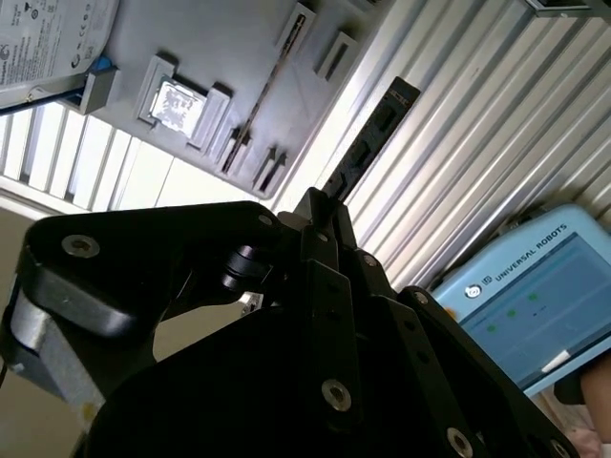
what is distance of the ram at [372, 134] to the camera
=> approximately 5.3 inches
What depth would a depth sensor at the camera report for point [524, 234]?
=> approximately 13.8 inches
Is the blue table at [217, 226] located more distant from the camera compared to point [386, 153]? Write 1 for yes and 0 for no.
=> I don't see a blue table.
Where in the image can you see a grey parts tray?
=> [230, 39]
